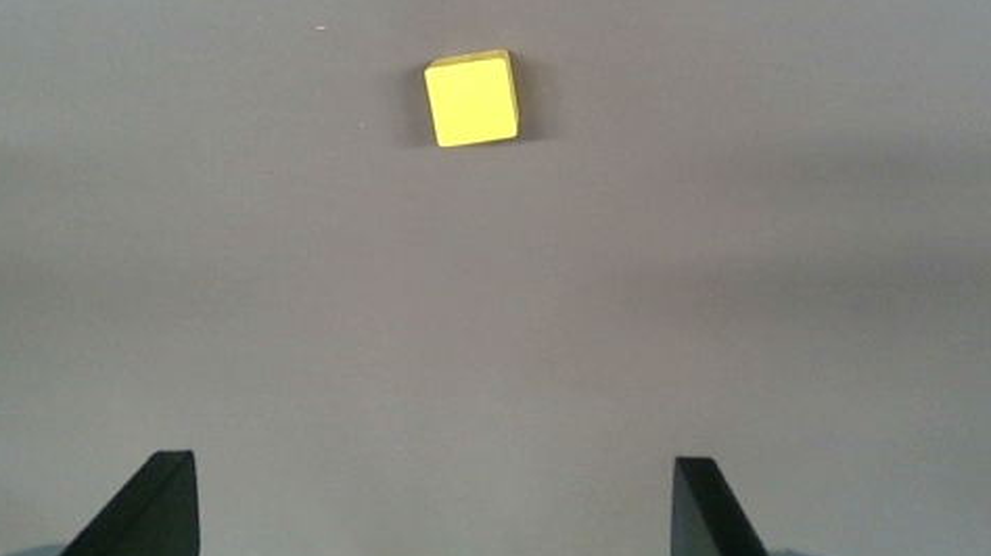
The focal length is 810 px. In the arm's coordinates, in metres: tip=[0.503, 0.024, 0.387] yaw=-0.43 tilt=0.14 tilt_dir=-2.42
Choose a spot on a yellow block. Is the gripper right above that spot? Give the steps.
Yellow block: at (471, 86)
Going straight down, the gripper lands at: (508, 128)
Gap right in the image ≈ -0.020 m
Gap up in the image ≈ 0.035 m
Image right, in the arm's axes = (cos(yaw), sin(yaw)) = (cos(-0.43), sin(-0.43)) = (0.909, -0.417)
Image up, in the arm's axes = (-sin(yaw), cos(yaw)) = (0.417, 0.909)
Move = gap right × image right + gap up × image up = -0.020 × (0.909, -0.417) + 0.035 × (0.417, 0.909) = (-0.004, 0.040) m
Target = tip + move = (0.503, 0.024) + (-0.004, 0.040) = (0.499, 0.064) m
Distance to move = √((-0.004)² + 0.040²) = 0.040 m
Lined up (within 0.02 m)? 0.040 ≥ 0.02, so no
